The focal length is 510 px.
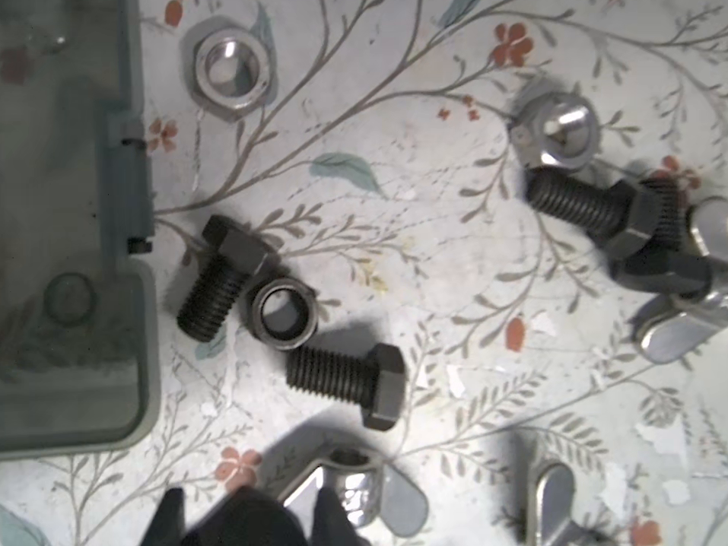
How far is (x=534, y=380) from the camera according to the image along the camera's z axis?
0.20m

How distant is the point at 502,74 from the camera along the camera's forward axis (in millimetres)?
190

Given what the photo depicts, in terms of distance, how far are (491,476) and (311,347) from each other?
7.4cm

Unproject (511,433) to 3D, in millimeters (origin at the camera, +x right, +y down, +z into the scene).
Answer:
(47, 49, 194)

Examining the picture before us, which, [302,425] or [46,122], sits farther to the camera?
[302,425]

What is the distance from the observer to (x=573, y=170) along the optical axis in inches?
7.60

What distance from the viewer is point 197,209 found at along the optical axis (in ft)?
0.51

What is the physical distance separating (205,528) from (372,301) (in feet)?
0.32

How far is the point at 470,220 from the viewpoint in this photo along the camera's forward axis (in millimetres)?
188

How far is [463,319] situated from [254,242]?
0.08m

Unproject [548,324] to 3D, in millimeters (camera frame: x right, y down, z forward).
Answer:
(60, 15, 198)

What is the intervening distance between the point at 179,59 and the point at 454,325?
12.3 centimetres

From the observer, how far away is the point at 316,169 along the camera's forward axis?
0.554 ft

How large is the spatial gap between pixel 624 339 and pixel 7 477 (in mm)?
209

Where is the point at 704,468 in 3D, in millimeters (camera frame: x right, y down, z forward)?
(115, 63, 219)

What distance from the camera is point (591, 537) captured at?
18.6 cm

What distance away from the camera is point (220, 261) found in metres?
0.14

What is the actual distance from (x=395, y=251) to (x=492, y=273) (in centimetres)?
3.5

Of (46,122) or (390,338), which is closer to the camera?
(46,122)

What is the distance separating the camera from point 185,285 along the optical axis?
0.16 meters

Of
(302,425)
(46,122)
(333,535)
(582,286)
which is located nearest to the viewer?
(333,535)

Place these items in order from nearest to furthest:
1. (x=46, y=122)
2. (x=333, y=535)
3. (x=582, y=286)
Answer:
(x=333, y=535)
(x=46, y=122)
(x=582, y=286)
